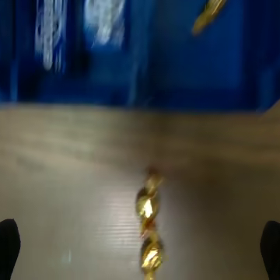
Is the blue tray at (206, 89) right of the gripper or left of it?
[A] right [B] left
A
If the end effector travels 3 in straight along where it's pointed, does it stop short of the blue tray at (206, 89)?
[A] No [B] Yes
B
